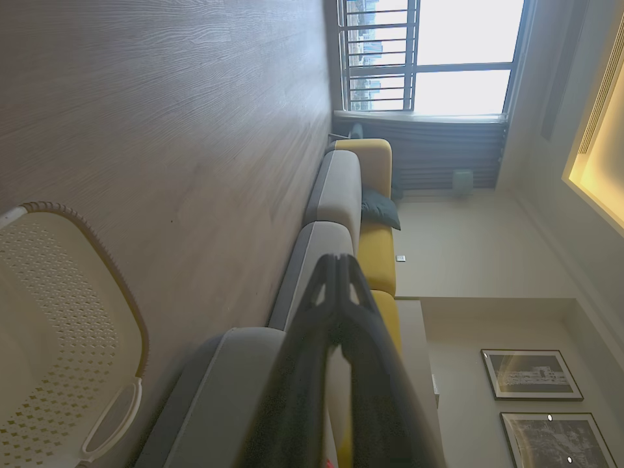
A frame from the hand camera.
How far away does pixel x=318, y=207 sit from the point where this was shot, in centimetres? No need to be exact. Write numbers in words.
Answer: Two hundred twelve centimetres.
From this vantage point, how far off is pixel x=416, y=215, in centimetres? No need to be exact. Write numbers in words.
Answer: Three hundred sixty-five centimetres.
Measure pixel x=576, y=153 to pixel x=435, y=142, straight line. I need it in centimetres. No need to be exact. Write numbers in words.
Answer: One hundred forty-six centimetres.
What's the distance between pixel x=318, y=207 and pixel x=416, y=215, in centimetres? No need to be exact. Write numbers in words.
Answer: One hundred ninety-three centimetres.
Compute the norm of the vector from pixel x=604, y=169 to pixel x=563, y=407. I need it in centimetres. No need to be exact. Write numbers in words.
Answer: Two hundred thirty centimetres.
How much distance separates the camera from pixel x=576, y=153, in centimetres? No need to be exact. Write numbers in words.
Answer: Two hundred ninety-three centimetres.
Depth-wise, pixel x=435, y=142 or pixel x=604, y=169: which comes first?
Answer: Pixel x=604, y=169.
